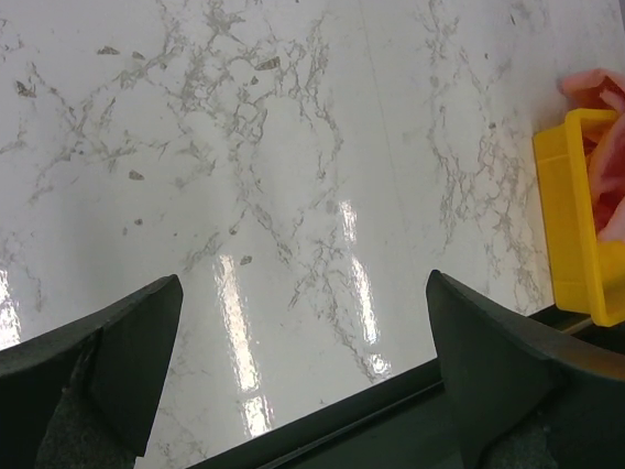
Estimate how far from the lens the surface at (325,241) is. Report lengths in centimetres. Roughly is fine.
38 cm.
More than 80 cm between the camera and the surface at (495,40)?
Nope.
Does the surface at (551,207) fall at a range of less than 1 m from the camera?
Yep.
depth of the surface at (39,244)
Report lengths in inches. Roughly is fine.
11 in.
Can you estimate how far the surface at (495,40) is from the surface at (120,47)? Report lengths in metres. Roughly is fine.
0.43 m.
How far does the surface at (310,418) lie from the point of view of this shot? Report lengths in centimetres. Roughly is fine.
37 cm.
